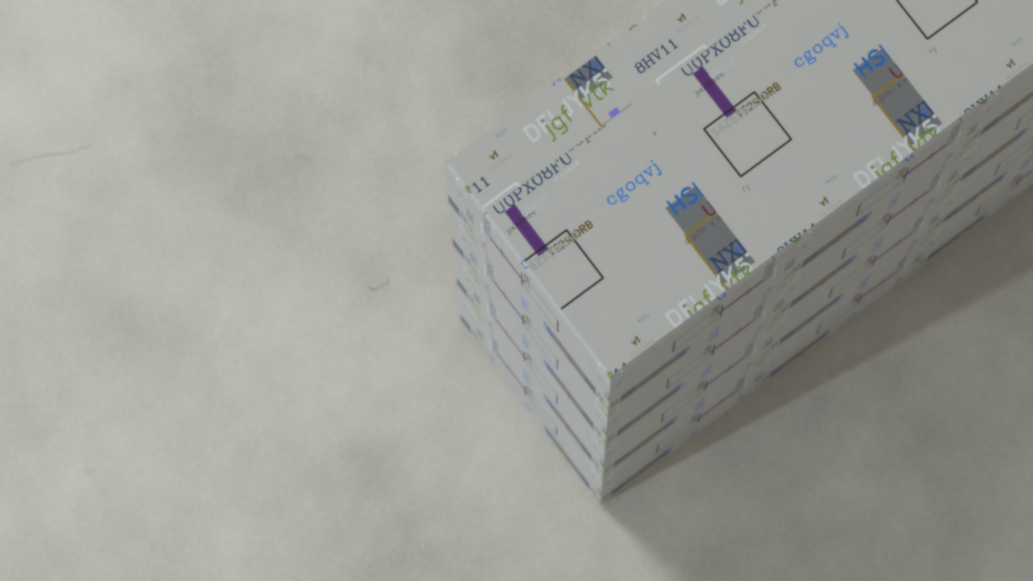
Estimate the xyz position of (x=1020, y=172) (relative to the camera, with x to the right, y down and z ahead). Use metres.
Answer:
(0.126, -0.030, 1.157)

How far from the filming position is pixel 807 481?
3.890ft

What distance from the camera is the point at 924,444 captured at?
3.895 feet

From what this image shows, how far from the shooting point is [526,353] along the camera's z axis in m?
1.104

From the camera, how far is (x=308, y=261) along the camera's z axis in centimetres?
119.7

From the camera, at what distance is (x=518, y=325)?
107.9 cm

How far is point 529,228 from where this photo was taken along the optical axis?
99.5 centimetres

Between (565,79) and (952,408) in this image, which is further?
(952,408)

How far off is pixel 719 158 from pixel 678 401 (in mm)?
118

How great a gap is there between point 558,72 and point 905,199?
174 millimetres

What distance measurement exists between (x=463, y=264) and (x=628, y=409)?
0.222 feet

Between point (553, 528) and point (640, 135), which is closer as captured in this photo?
point (640, 135)

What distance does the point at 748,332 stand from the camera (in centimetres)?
107.5

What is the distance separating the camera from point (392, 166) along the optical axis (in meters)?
1.201

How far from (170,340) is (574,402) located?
153mm

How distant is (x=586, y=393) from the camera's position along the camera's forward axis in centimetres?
104.7

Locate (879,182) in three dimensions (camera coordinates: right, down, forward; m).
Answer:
(0.079, -0.023, 0.999)

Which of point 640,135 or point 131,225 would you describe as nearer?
point 640,135

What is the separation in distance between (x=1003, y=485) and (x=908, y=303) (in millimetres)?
53

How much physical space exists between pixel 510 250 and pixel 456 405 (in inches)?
7.77

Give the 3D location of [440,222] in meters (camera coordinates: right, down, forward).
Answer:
(-0.020, -0.018, 1.199)
